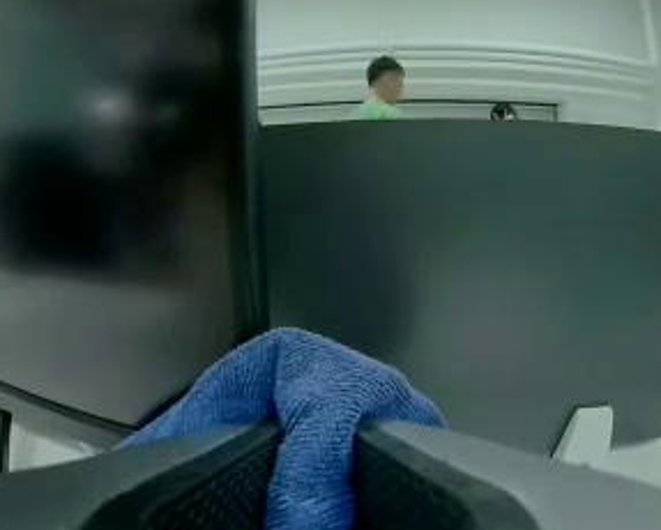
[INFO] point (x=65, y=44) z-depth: 8.6cm
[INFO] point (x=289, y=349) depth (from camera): 10.4cm
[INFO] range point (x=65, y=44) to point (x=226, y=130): 7.1cm
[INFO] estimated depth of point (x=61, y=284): 10.9cm
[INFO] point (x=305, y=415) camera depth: 9.5cm
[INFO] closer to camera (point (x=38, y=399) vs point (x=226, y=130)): point (x=226, y=130)
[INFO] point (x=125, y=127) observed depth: 9.2cm
